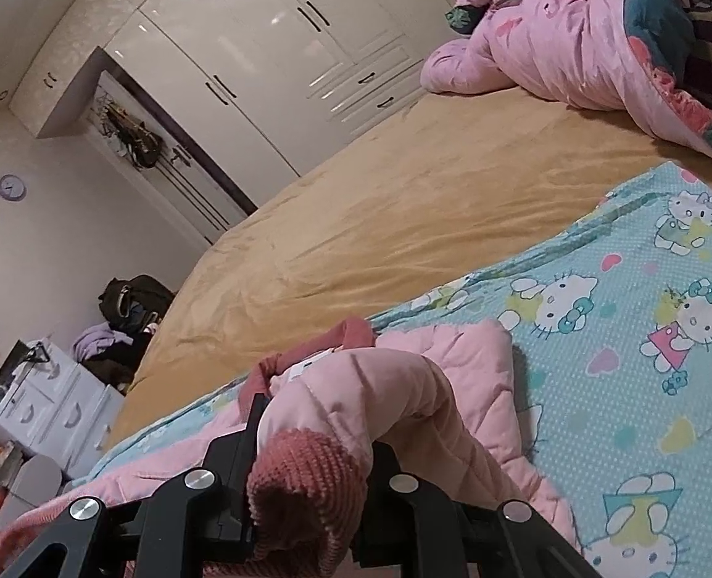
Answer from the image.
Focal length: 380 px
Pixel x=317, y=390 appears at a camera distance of 9.0 cm.
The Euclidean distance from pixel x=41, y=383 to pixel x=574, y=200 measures 198.0 cm.
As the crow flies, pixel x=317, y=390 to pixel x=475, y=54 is 122.3 cm.
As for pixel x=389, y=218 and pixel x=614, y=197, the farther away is pixel x=389, y=218.
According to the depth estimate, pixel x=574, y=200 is 48.4 cm from the camera.
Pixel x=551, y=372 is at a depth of 33.6 cm.
